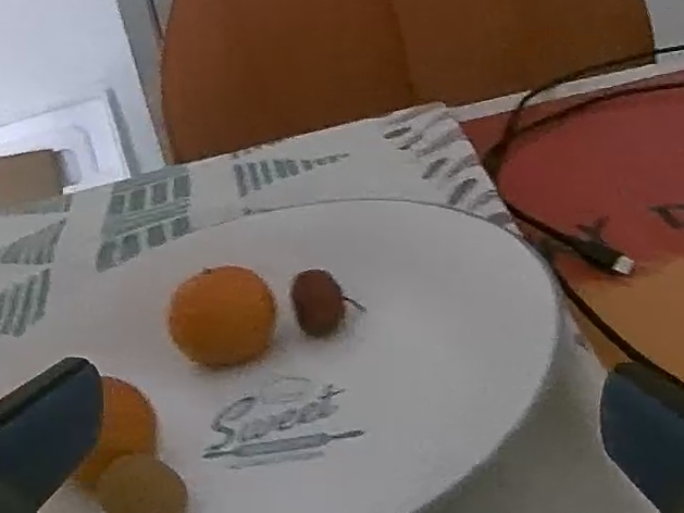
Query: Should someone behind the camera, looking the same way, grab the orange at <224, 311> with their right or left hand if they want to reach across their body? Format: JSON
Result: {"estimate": "right"}
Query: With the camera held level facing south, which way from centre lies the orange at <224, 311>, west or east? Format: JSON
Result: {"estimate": "east"}
